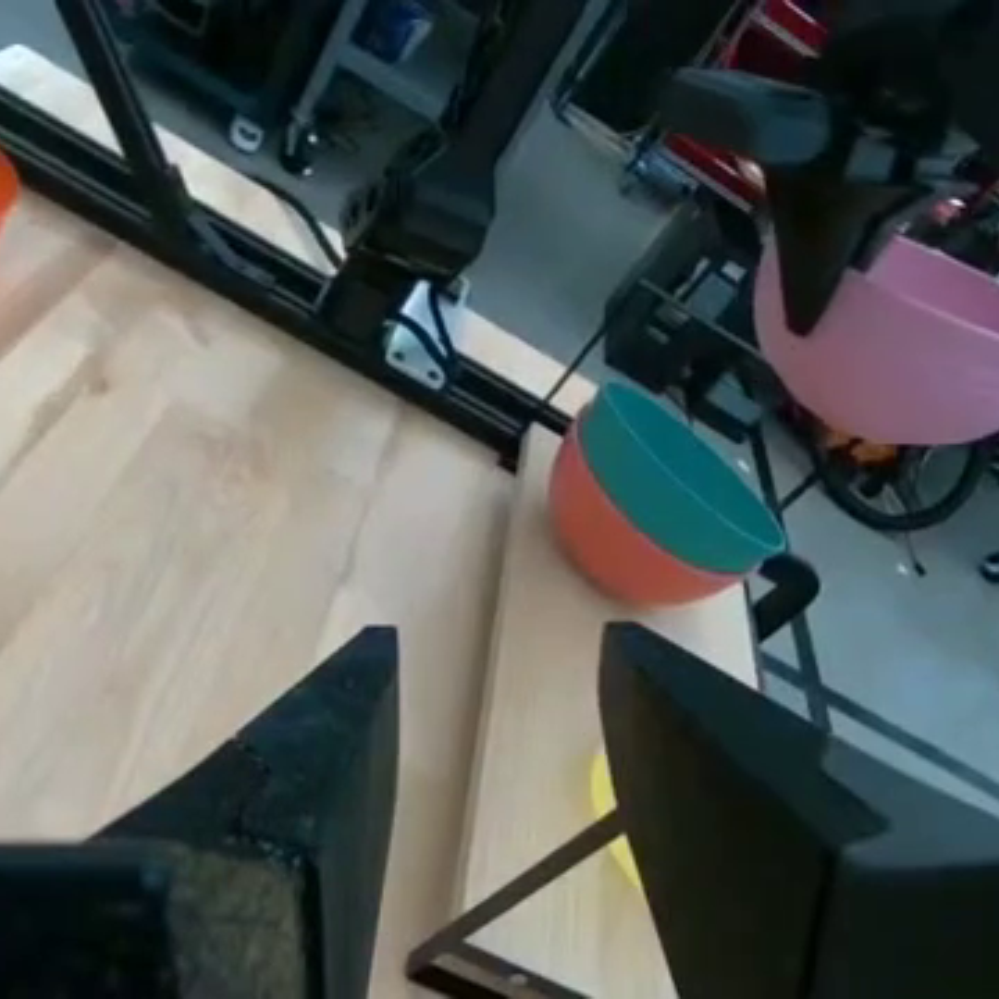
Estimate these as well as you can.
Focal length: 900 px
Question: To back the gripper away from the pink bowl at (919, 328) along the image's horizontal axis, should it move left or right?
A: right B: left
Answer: B

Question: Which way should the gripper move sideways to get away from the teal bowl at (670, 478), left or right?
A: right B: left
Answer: B

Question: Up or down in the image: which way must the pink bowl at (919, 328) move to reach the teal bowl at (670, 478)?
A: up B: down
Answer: B

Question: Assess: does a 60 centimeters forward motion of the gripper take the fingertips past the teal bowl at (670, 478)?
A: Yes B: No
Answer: A

